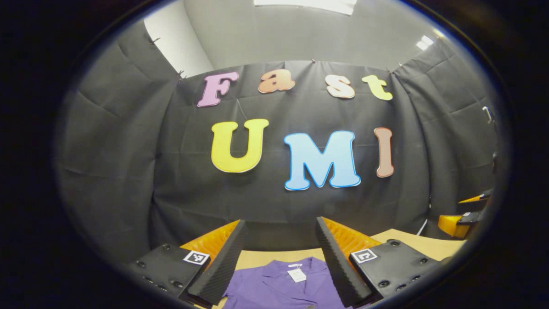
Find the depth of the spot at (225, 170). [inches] roughly 30.4 inches
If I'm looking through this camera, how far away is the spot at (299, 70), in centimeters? roughly 104.2 centimeters
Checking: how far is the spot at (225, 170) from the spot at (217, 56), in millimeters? roughly 3310 millimeters
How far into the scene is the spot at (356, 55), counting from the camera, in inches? roughly 70.5 inches
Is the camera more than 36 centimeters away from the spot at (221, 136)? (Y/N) Y
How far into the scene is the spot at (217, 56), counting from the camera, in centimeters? roughly 245.2 centimeters
